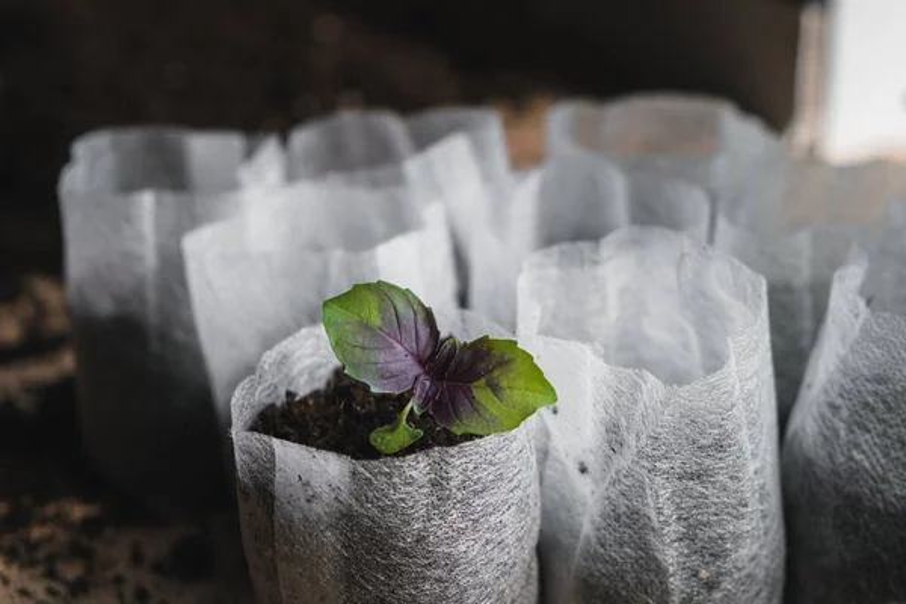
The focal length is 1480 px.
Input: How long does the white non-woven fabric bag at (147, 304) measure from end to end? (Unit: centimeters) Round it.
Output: roughly 9 centimeters
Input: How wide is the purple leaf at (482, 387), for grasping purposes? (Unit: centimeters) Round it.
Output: roughly 2 centimeters
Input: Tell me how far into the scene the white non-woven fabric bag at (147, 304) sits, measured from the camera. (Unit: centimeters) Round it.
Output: roughly 36 centimeters
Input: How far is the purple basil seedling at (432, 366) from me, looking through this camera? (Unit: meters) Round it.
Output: roughly 0.28 meters
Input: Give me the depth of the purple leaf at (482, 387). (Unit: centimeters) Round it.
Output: roughly 27 centimeters
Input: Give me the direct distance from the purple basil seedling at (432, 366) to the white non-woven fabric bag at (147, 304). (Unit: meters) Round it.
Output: roughly 0.11 meters
